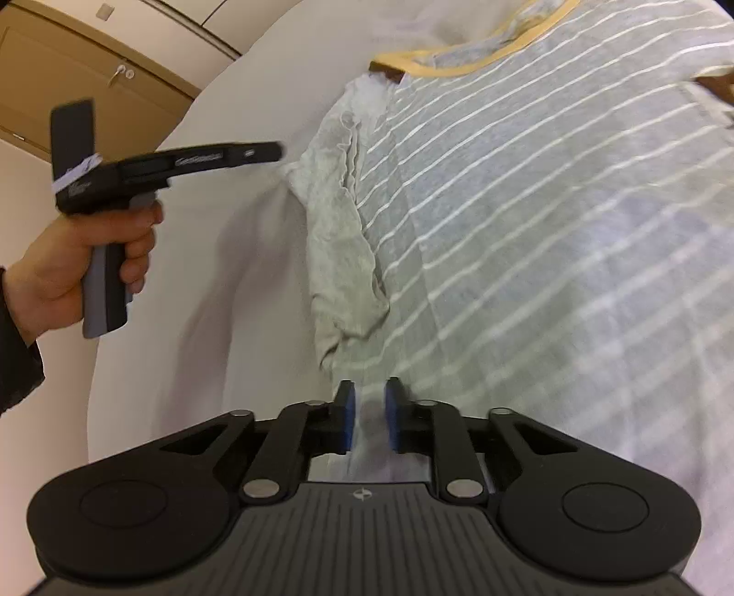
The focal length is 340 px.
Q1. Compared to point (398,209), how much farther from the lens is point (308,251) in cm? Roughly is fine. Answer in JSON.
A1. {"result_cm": 4}

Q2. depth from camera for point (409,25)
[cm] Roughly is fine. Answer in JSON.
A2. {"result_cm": 27}

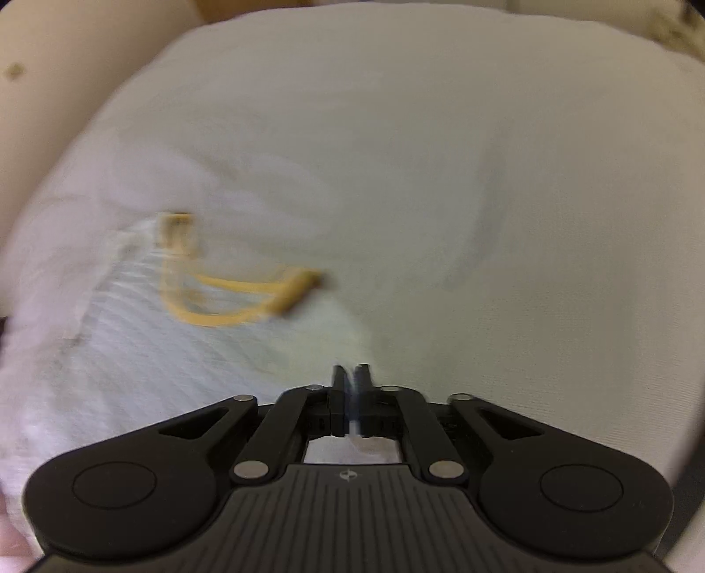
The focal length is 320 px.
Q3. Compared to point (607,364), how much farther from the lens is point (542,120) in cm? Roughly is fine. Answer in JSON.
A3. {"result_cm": 8}

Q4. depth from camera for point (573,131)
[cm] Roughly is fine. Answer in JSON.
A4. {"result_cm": 26}

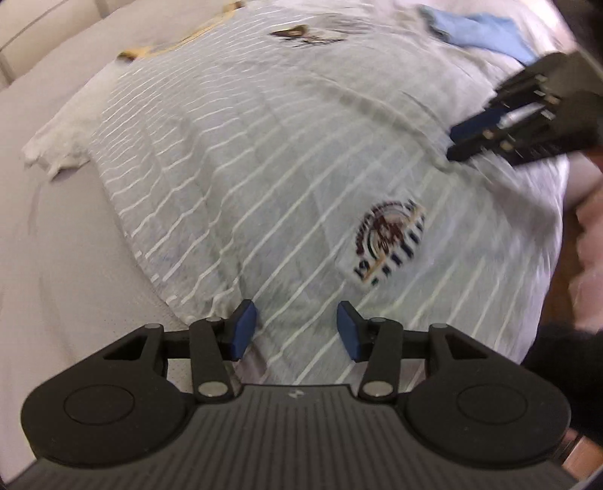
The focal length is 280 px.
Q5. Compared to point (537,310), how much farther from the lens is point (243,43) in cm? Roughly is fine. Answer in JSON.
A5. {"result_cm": 17}

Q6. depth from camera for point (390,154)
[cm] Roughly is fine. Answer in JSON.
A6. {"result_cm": 20}

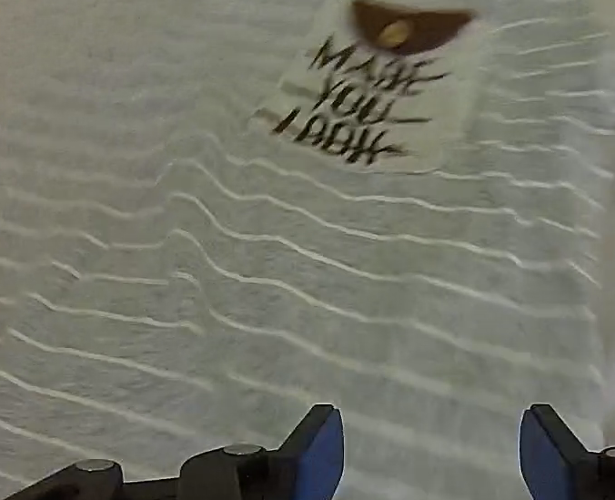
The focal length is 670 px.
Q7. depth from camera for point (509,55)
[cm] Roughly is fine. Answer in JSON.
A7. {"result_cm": 29}

